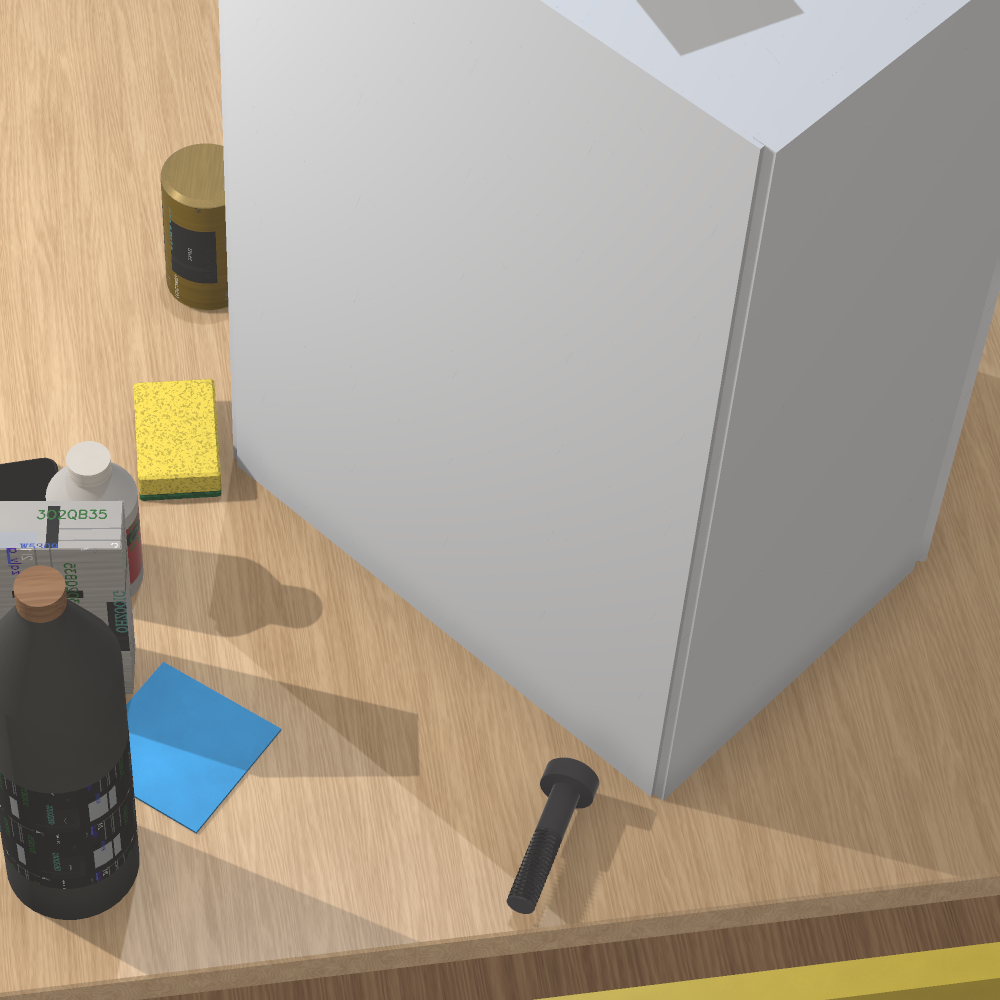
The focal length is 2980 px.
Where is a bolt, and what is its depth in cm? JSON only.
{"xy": [563, 798], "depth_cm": 199.4}
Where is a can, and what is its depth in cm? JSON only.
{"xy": [195, 226], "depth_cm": 220.2}
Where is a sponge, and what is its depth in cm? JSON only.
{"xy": [177, 440], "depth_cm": 216.6}
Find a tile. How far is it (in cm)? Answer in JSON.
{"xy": [190, 745], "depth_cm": 203.6}
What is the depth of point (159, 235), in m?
2.326
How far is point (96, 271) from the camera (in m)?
2.300
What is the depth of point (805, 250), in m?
1.644
